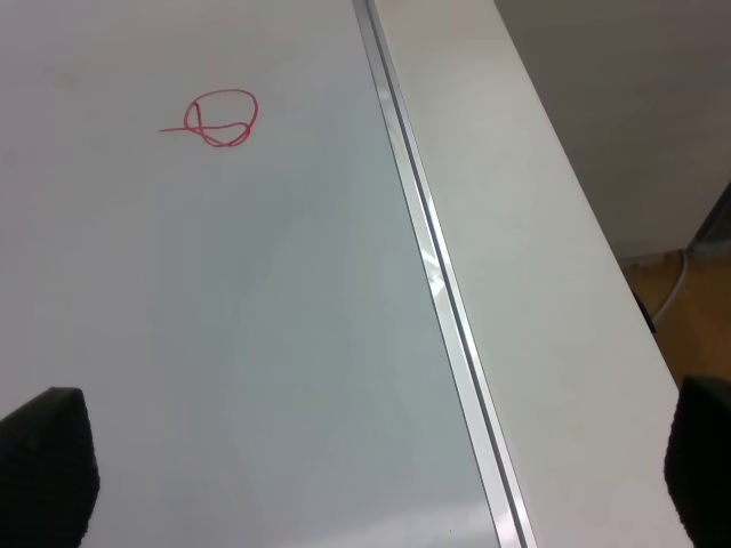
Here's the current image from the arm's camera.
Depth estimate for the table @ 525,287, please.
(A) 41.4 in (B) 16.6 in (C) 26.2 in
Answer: B
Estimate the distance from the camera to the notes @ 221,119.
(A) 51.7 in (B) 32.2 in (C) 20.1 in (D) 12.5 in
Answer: C
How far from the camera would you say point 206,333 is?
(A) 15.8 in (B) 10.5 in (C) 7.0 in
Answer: A
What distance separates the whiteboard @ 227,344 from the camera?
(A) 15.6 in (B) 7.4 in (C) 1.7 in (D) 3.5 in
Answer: A
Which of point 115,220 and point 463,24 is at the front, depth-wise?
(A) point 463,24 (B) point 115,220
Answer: B
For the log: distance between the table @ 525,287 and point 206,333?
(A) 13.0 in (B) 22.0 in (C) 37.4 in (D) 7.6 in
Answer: D
